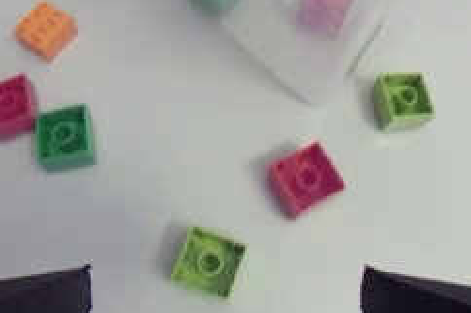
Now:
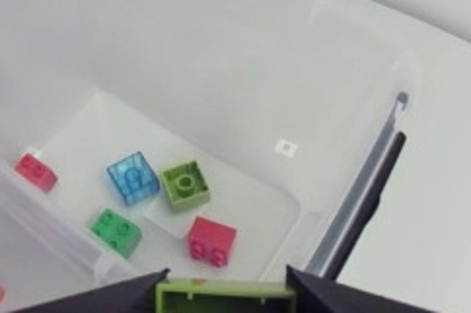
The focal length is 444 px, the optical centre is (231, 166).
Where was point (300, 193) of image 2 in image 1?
out of view
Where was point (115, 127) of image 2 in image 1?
out of view
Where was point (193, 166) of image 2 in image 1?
out of view
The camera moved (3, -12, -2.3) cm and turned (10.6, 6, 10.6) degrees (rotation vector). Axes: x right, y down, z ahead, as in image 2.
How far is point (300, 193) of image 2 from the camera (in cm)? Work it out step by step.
Match in image 1: out of view, so can't triangulate
Depth ≈ 36.8 cm
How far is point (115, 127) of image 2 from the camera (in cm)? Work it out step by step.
Match in image 1: out of view, so can't triangulate
Depth ≈ 40.0 cm
